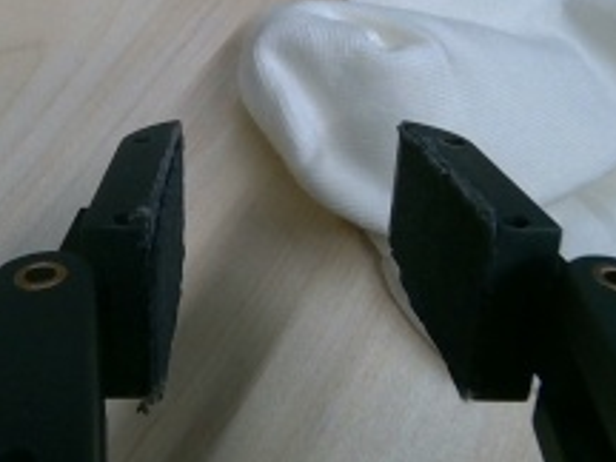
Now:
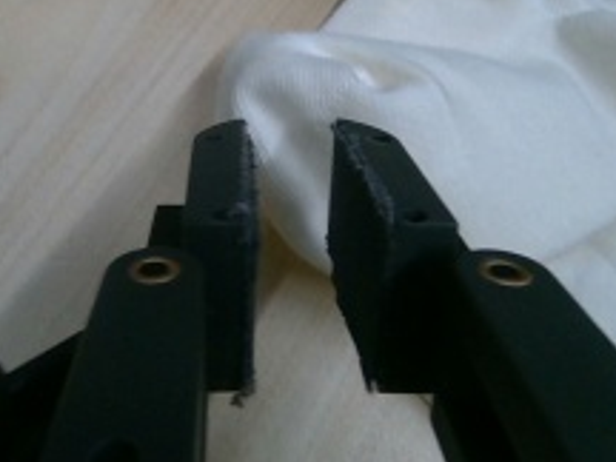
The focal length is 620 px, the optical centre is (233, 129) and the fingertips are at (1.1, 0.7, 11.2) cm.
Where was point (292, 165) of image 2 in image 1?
[307, 119]
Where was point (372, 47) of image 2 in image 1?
[383, 12]
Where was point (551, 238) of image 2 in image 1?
[541, 188]
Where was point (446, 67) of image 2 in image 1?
[451, 32]
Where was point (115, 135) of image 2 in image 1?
[146, 93]
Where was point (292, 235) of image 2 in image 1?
[310, 185]
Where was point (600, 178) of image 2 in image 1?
[594, 138]
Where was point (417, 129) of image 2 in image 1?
[420, 84]
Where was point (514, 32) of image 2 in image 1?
[522, 9]
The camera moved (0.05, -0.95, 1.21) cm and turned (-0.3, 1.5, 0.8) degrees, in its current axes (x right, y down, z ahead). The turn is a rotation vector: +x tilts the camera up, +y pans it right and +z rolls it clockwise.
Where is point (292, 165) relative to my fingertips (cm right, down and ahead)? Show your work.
Match in image 1: (307, 119)
Lens distortion: small
With the camera's turn undone = (307, 119) rotated by (0.3, -1.5, -0.8) degrees = (290, 115)
Parallax in y = 115 - 165 = -50 px
Pixels from centre = 115 - 129 = -14 px
Depth = (focal length * move down - pixels from centre * move ahead) / parallax = (620 * (-0.95) - (-14) * 1.21) / (-50) = (-589 - (-16.94)) / (-50) = -572.06 / (-50) = 11.4 cm
Right of the camera = (x - centre x) * depth / focal length = (292 - 233) * 11.4 / 620 = 1.1 cm
Down from the camera = (y - centre y) * depth / focal length = (165 - 129) * 11.4 / 620 = 0.7 cm
Offset = (right, down, depth) - fingertips = (1.1, 0.7, 11.4) - (1.1, 0.7, 11.2) = (0.0, 0.0, 0.2) cm
Is that point where the fingertips would close? yes
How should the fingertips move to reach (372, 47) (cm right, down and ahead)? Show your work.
Match in image 1: (383, 12)
Lens distortion: small
With the camera's turn undone = (383, 12) rotated by (0.3, -1.5, -0.8) degrees = (364, 7)
Parallax in y = 7 - 47 = -40 px
Pixels from centre = 7 - 129 = -122 px
Depth = (focal length * move down - pixels from centre * move ahead) / parallax = (620 * (-0.95) - (-122) * 1.21) / (-40) = (-589 - (-147.62)) / (-40) = -441.38 / (-40) = 11.0 cm
Right of the camera = (x - centre x) * depth / focal length = (372 - 233) * 11.0 / 620 = 2.5 cm
Down from the camera = (y - centre y) * depth / focal length = (47 - 129) * 11.0 / 620 = -1.5 cm
Offset = (right, down, depth) - fingertips = (2.5, -1.5, 11.0) - (1.1, 0.7, 11.2) = (1.4, -2.2, -0.2) cm
Is that point where the fingertips would close? no
